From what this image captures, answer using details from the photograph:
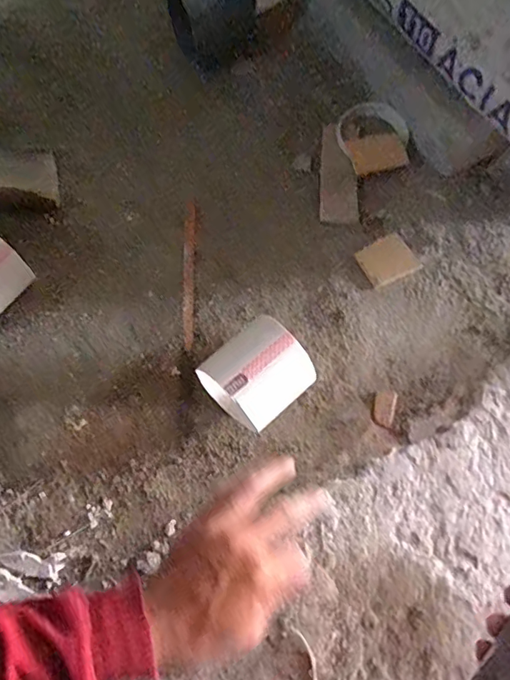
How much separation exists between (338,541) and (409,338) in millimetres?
245

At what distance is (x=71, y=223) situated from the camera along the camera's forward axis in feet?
2.051

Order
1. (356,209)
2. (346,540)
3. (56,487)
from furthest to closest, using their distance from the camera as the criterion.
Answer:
1. (356,209)
2. (56,487)
3. (346,540)

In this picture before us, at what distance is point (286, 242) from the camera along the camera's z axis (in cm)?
62.4

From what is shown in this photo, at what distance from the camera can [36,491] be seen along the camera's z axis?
1.683 feet

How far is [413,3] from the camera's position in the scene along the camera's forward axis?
599 millimetres

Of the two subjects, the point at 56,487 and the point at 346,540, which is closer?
the point at 346,540

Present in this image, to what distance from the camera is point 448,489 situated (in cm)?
48.4

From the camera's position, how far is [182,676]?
42.7 centimetres

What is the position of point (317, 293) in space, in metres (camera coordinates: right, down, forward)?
(0.074, -0.055, 0.602)

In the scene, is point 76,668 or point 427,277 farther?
point 427,277

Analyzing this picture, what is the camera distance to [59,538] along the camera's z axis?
50.0 centimetres

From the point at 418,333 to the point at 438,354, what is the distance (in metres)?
0.033

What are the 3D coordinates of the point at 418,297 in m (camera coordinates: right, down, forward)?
(0.193, -0.050, 0.605)

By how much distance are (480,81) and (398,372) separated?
33.0 centimetres

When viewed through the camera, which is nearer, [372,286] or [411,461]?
[411,461]

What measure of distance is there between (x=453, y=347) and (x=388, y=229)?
0.164 meters

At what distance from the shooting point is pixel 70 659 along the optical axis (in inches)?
11.20

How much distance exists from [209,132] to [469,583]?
0.625m

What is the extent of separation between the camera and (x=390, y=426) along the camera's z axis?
0.532 metres

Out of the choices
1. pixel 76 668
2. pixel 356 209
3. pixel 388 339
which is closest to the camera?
pixel 76 668

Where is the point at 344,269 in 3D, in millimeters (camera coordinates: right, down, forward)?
(108, -85, 611)

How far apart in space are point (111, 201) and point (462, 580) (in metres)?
0.569
